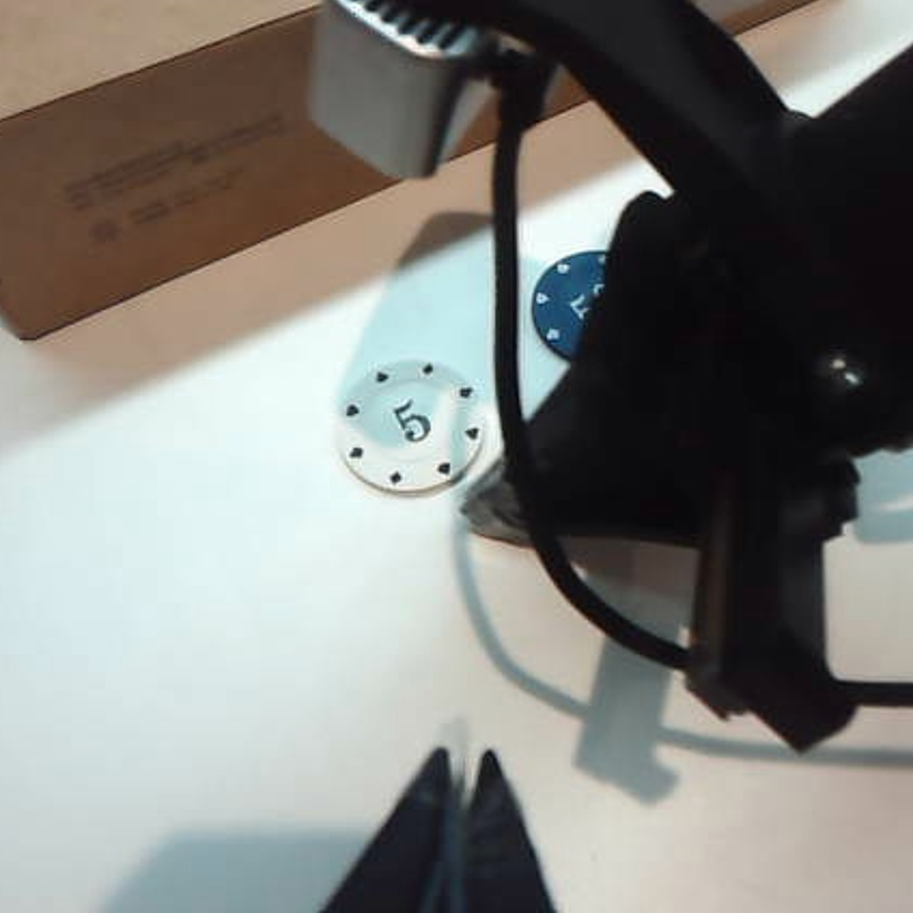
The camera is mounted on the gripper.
Input: Give the horizontal offset in the image from the fingertips to the brown cardboard box at [78, 85]. Measure in mm. Digits only. Count right as positive.
Output: -97
Input: Please find the distance between the chip at [410, 433] and the gripper's fingertips. Measure in mm. Digits only.
Output: 162
Input: tcp to the brown cardboard box at [78, 85] along the approach axis, how far
Measure in mm. Digits only.
Output: 158
Input: quick one: wrist camera frame, up or down for the fingers to point at the brown cardboard box at [78, 85]
Output: up
